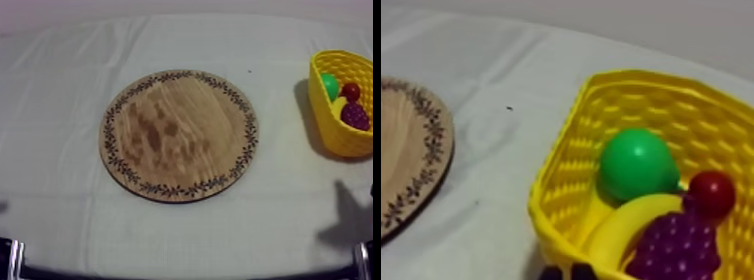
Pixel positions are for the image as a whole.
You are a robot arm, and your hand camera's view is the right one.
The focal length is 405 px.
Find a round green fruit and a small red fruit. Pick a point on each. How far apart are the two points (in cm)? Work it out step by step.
Round green fruit: at (637, 164), depth ≈ 34.3 cm
Small red fruit: at (712, 194), depth ≈ 35.2 cm
Offset in the image plane ≈ 7.5 cm
Depth offset = 35.2 - 34.3 = 0.9 cm
Straight-line distance = sqrt(offset in the image plane^2 + depth offset^2) = sqrt(7.5^2 + 0.9^2) = 7.6 cm
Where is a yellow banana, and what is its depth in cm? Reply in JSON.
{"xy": [622, 227], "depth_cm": 31.4}
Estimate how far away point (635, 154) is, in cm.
34.4
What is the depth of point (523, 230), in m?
0.341
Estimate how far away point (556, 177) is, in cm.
27.3
